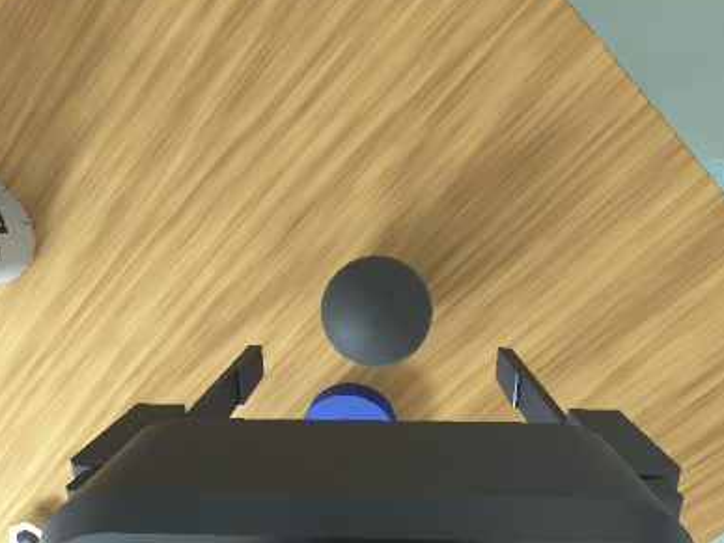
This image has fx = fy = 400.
Give me the depth of the spot at <103, 327>. Measure in mm. Return JSON.

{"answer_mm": 301}

Compare the depth of the nut at <25, 534> and the spot at <377, 400>. Which is farther? Return JSON.

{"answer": "nut at <25, 534>"}

the camera and the spot at <415, 314> less than 90 mm apart? Return JSON.

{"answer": false}

How far into the scene is the ball at <375, 310>, counting from the camera, in mm? Return JSON.

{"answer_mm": 208}

